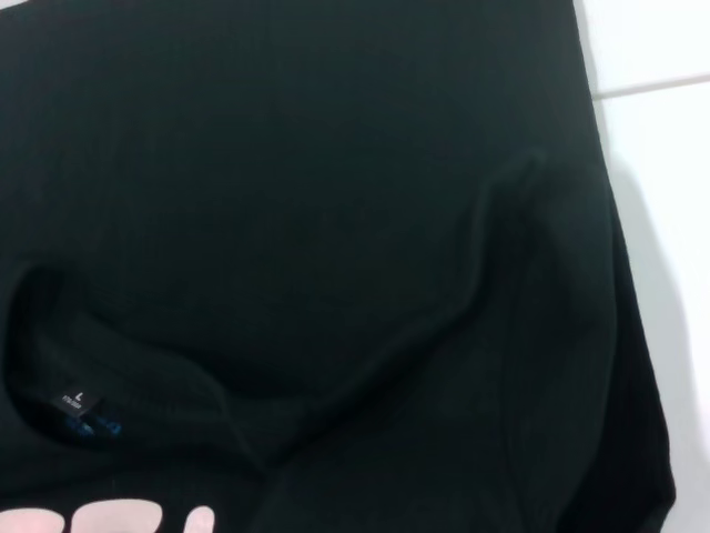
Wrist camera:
between the spot at pixel (363, 308) and the spot at pixel (134, 116) which is further from camera the spot at pixel (134, 116)
between the spot at pixel (169, 257) and the spot at pixel (259, 492) which is further from camera the spot at pixel (169, 257)
what is distance of the spot at pixel (434, 219) to the camera 0.32 m
Checking: how far is the spot at pixel (369, 289) from my camera right now? 0.32 m
How far off is the spot at pixel (301, 322) from whoever took this picture? 0.32 m
Find the real distance, not the image one, between the spot at pixel (169, 257) and the spot at pixel (363, 308). 0.12 m
What's the straight distance from the spot at pixel (369, 289) over to the spot at pixel (259, 492)? 0.10 m
